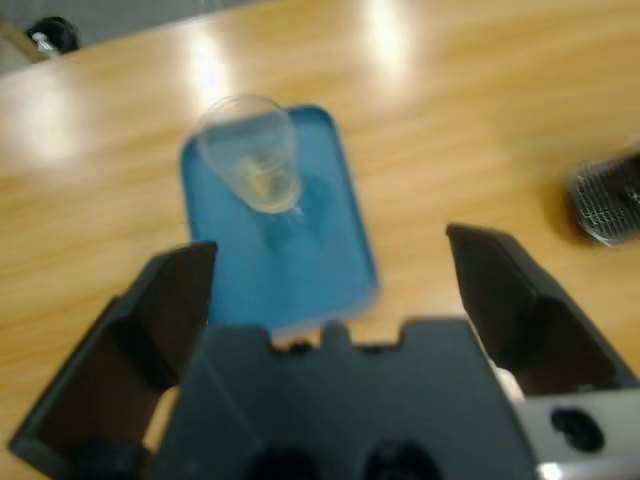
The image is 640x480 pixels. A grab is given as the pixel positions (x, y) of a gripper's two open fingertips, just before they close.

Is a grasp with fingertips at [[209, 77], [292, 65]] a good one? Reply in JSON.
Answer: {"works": false, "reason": "misses"}

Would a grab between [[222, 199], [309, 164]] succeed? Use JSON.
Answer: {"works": true}

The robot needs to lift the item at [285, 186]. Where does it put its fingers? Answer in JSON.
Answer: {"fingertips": [[212, 190], [308, 167]]}

